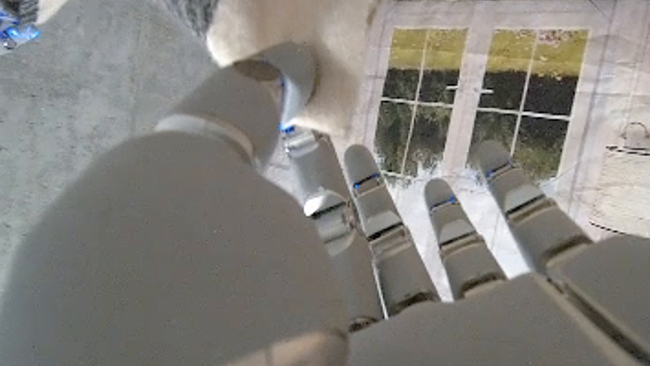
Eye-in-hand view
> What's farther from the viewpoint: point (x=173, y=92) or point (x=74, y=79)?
Point (x=173, y=92).
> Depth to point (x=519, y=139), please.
The depth is 25.2 inches.
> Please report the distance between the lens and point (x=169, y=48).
Close to 41.0 inches.
